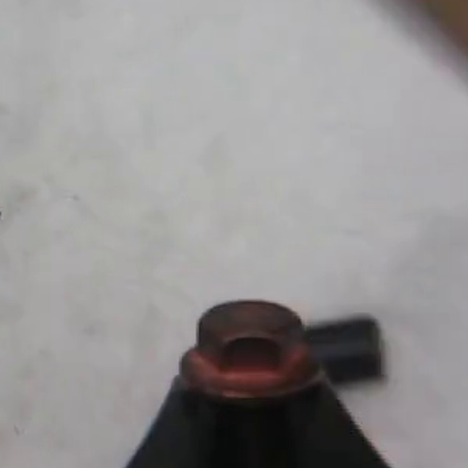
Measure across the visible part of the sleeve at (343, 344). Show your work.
True size ≈ 1.9 cm
Edge pixels: (340, 320), (350, 383)
Size in pixels = √((350 - 340)² + (383 - 320)²) = 64 px
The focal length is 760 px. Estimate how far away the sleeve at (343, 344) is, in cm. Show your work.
Distance = focal length · true size / size in pixels = 760 · 1.9 / 64 = 22.6 cm
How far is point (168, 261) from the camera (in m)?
0.247
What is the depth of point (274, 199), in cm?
24.8
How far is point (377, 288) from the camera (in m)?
0.244
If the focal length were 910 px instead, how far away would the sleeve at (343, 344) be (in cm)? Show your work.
Distance = focal length · true size / size in pixels = 910 · 1.9 / 64 = 27.0 cm
